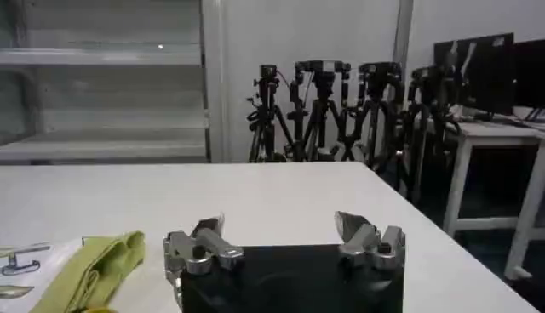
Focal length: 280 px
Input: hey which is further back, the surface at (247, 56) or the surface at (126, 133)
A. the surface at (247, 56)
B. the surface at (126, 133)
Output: A
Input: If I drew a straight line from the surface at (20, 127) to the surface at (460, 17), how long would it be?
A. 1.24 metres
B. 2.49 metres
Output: B
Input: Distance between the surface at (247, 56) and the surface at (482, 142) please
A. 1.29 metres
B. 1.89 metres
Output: A
